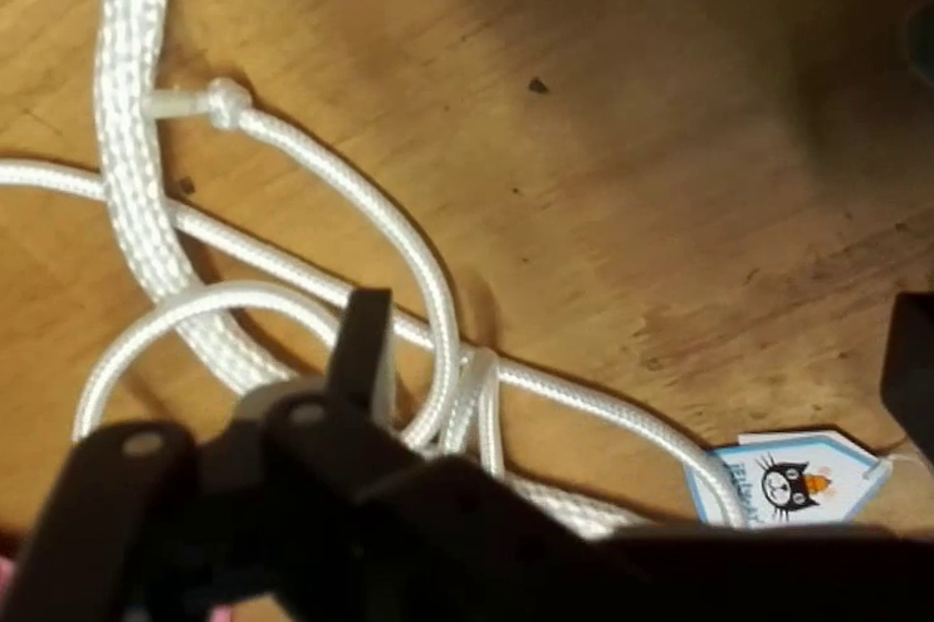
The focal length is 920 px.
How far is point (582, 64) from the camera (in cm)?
20.8
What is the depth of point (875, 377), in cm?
24.4
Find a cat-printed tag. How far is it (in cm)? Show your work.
Pixel: (808, 478)
Edge pixels: (733, 482), (888, 471)
Span in pixels = sqrt((888 - 733)^2 + (482 - 471)^2) = 155 px
Physical span ≈ 4.2 cm
Distance = focal length * physical span / span in pixels = 920 * 4.2 / 155 = 24.9 cm
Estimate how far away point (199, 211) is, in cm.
23.8
